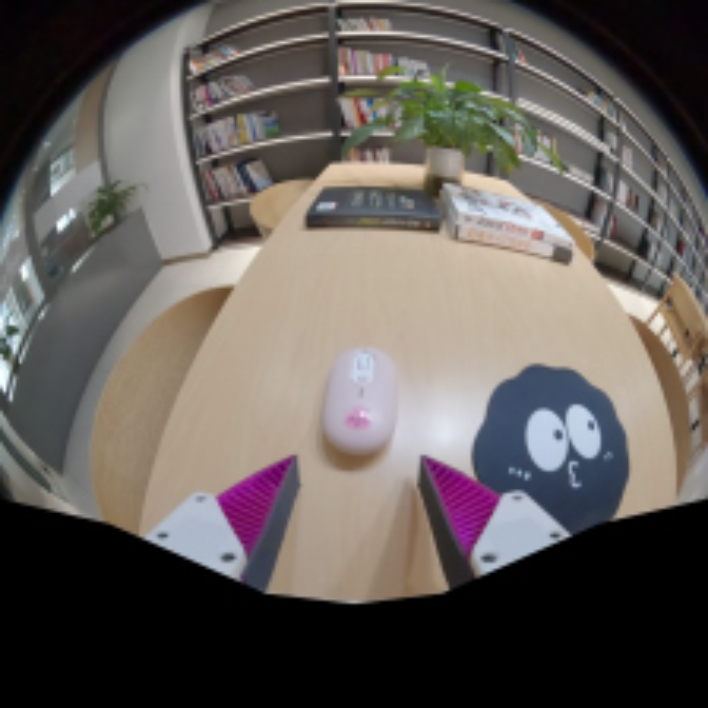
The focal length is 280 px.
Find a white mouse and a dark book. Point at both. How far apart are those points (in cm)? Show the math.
White mouse: pixel (358, 399), depth: about 21.1 cm
Dark book: pixel (374, 210), depth: about 45.7 cm
Offset across the image: about 29.8 cm
Depth offset = 45.7 - 21.1 = 24.6 cm
Total distance = sqrt(offset across the image^2 + depth offset^2) = sqrt(29.8^2 + 24.6^2) = 38.6 cm
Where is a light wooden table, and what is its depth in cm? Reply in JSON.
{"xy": [286, 333], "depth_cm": 30.7}
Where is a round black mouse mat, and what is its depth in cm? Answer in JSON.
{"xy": [570, 440], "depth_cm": 20.0}
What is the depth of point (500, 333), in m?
0.296
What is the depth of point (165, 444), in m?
0.219
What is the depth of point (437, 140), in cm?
46.1
